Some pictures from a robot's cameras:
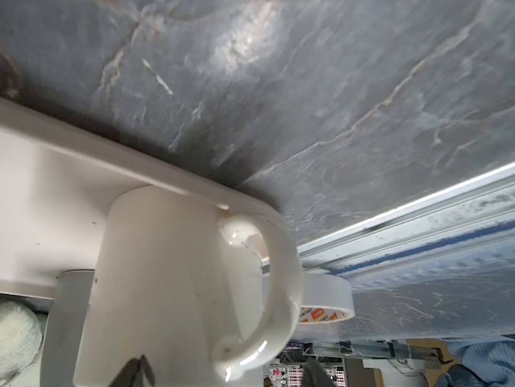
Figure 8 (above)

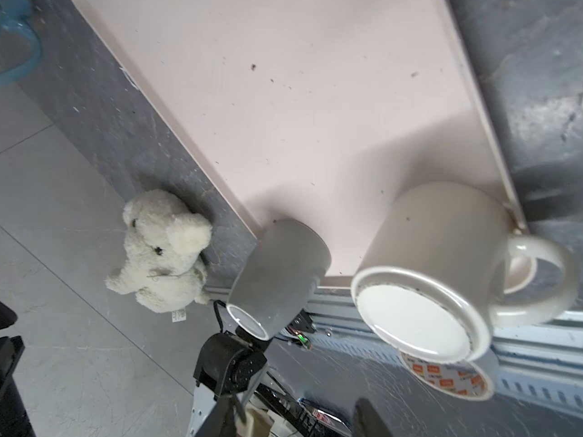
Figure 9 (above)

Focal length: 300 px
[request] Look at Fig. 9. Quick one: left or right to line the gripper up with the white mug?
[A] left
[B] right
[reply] B
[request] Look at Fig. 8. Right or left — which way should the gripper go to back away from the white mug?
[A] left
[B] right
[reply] B
